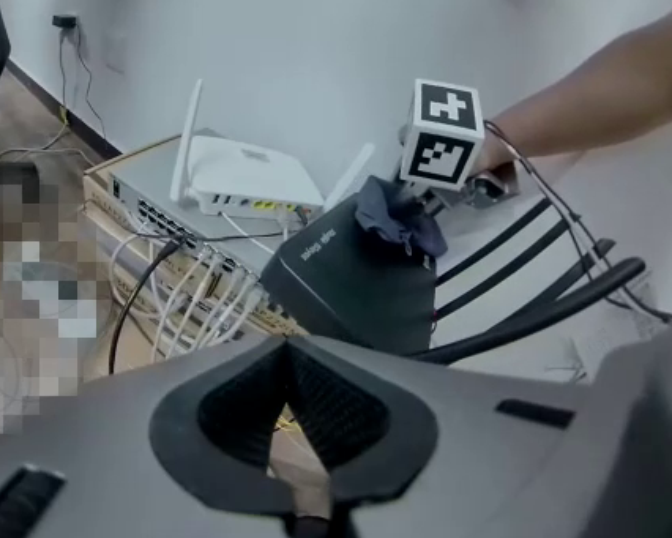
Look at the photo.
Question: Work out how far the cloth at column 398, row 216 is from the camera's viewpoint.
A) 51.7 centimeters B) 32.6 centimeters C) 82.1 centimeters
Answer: B)

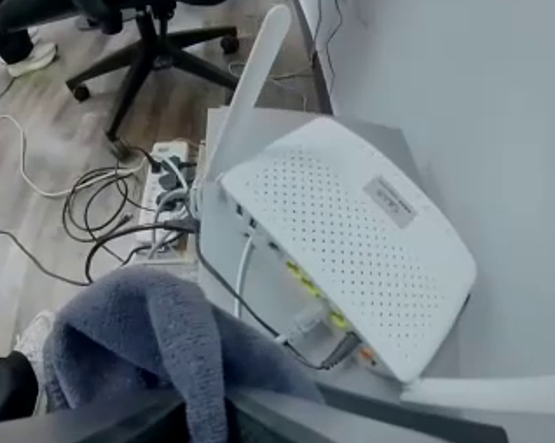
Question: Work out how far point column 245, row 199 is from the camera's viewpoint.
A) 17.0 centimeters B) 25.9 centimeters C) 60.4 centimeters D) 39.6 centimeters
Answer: A)

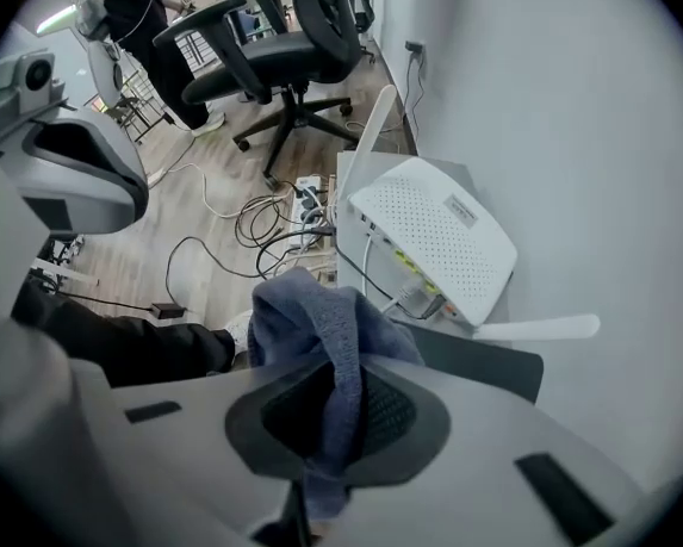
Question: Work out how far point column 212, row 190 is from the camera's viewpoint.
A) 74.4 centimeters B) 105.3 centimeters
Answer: A)

